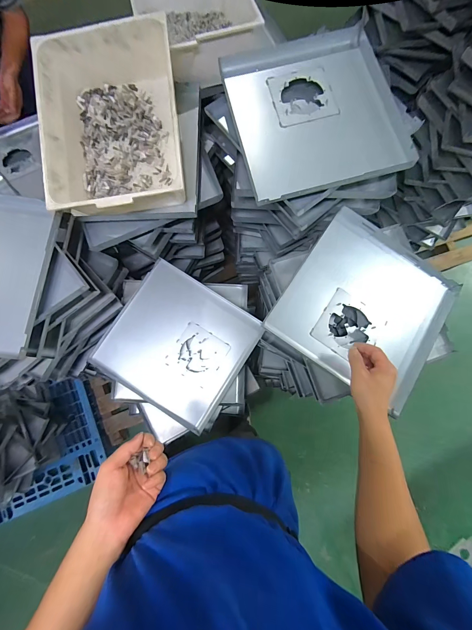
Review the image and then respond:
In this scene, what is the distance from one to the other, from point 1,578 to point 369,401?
1.791m

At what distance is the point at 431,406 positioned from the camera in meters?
1.395

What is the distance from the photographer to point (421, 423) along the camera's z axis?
1410mm

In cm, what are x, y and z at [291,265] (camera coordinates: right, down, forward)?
(12.9, -11.3, 63.4)

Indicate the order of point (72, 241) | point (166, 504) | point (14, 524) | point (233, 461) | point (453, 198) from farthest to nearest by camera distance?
point (14, 524), point (453, 198), point (72, 241), point (233, 461), point (166, 504)

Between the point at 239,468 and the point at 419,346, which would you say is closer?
the point at 239,468

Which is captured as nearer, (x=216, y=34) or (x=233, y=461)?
(x=233, y=461)

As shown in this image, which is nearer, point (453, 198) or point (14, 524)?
point (453, 198)

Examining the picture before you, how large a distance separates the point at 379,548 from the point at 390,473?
0.093 metres

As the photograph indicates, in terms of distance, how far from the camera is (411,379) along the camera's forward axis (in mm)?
551

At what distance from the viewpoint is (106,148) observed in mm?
642

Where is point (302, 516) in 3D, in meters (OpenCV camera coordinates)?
(0.291, 0.884, 1.202)

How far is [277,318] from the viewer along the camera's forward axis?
57.6 cm

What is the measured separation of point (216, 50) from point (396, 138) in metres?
0.445

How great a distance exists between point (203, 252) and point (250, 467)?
623 millimetres

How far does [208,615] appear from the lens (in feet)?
0.708

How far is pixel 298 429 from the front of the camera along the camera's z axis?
1.289m

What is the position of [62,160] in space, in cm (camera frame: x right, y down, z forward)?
(-36.7, -32.7, 58.1)

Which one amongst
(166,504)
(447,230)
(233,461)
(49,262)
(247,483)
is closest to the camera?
(166,504)

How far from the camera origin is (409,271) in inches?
24.74

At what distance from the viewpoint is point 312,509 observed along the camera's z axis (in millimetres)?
1209

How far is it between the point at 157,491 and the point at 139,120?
749 mm

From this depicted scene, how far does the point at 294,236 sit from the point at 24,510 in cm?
141.4
